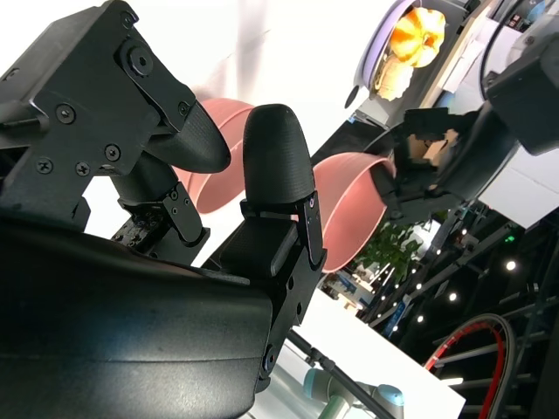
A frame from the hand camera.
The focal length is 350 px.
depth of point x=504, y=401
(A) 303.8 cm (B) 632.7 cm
A
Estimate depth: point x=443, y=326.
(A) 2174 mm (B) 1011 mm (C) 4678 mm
C
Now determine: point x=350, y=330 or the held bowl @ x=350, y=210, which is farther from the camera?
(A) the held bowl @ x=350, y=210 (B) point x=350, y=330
B
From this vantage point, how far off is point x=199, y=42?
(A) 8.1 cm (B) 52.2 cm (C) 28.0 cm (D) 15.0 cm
C
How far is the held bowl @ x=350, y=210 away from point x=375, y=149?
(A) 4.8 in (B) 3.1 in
B
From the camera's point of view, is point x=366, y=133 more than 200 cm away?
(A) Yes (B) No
B
